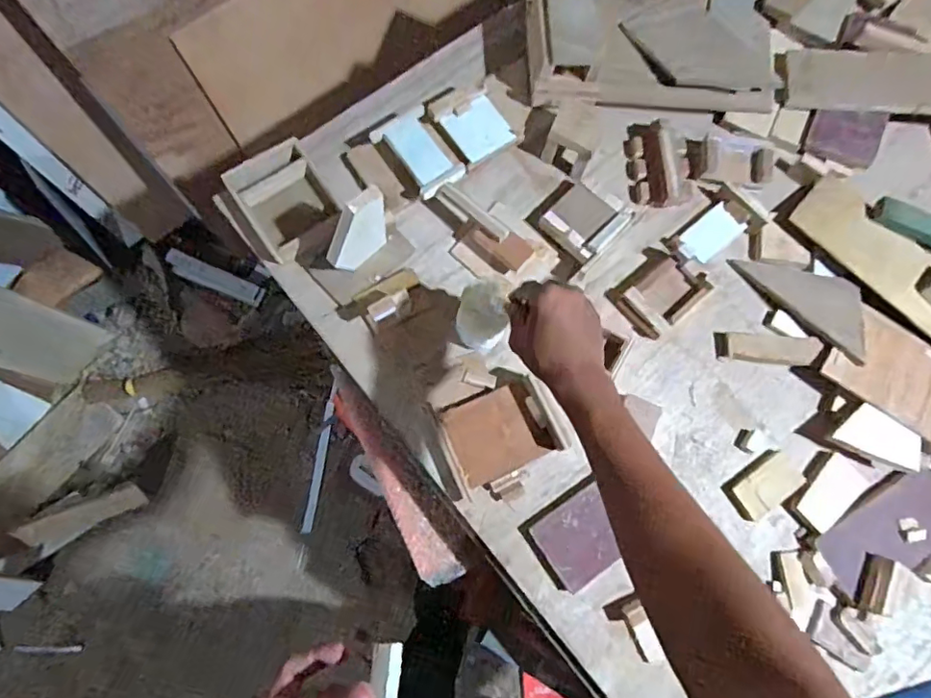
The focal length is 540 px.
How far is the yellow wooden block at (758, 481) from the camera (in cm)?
68.9
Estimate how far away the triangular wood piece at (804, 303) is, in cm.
74.8
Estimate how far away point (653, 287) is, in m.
0.713
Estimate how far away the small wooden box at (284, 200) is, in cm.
73.4
